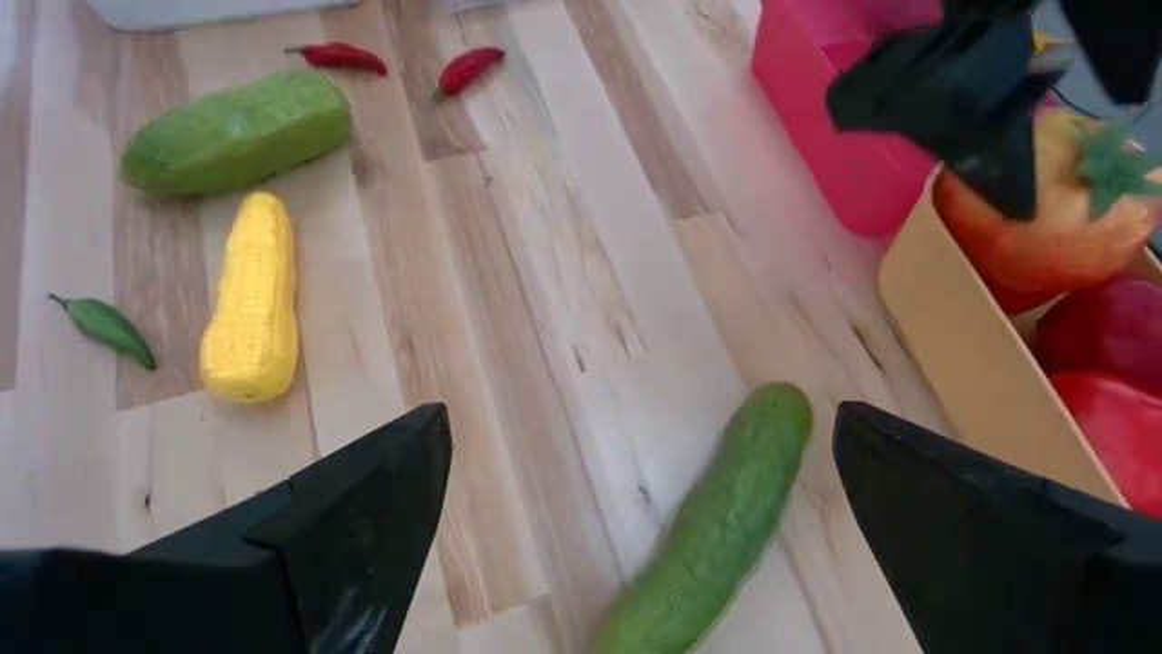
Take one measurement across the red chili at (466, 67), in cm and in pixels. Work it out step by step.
Real span ~ 5.3 cm
Opposite edges: (432, 94), (492, 47)
Apparent span = sqrt((492 - 432)**2 + (94 - 47)**2) = 76 px
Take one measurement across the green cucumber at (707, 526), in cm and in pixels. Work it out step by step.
Real span ~ 3.8 cm
Opposite edges: (680, 509), (758, 559)
Apparent span = sqrt((758 - 680)**2 + (559 - 509)**2) = 93 px
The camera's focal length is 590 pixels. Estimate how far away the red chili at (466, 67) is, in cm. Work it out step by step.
Depth = focal length * real span / apparent span = 590 * 5.3 / 76 = 41.1 cm
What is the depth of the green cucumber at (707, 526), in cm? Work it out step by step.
Depth = focal length * real span / apparent span = 590 * 3.8 / 93 = 24.1 cm
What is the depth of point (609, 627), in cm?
23.8
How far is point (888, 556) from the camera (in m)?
0.09
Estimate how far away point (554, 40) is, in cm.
42.4
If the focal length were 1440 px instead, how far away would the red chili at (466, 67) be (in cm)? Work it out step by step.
Depth = focal length * real span / apparent span = 1440 * 5.3 / 76 = 100.4 cm
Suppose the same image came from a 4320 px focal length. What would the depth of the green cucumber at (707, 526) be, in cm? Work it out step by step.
Depth = focal length * real span / apparent span = 4320 * 3.8 / 93 = 176.5 cm
